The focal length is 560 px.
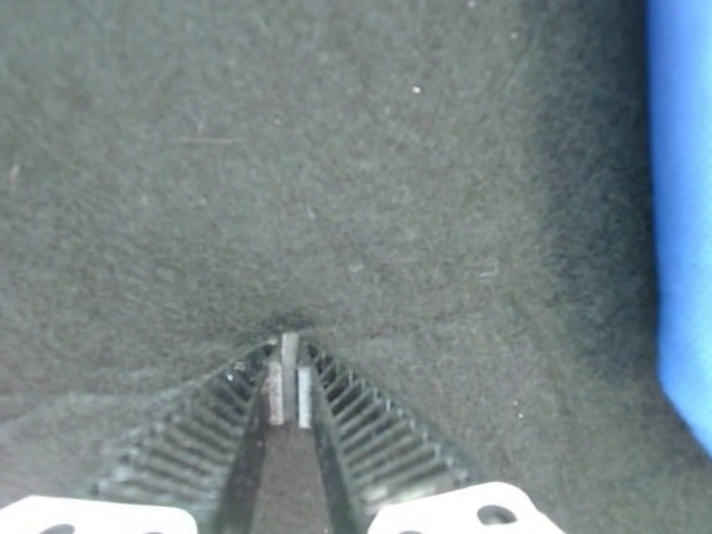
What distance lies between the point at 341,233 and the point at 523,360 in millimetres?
57

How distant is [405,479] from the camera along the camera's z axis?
0.085 m

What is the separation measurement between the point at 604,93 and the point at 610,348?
2.46 inches

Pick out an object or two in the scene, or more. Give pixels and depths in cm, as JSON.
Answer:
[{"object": "blue shirt", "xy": [701, 213], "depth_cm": 12.0}]

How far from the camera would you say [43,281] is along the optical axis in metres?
0.133

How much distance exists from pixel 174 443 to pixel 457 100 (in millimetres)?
94

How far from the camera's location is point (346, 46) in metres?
0.125

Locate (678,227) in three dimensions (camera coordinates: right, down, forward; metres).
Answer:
(0.072, -0.009, 0.125)

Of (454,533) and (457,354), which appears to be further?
(457,354)

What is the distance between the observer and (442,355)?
142 millimetres

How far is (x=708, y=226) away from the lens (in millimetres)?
119

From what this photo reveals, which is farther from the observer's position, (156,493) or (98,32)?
(98,32)

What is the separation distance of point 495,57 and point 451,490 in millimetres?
94

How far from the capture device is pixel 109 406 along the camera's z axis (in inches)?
5.17

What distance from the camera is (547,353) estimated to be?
0.142 meters

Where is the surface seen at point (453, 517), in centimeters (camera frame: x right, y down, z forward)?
(1.3, 3.4, 7.5)

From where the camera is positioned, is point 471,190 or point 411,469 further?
point 471,190

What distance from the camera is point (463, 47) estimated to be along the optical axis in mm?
127
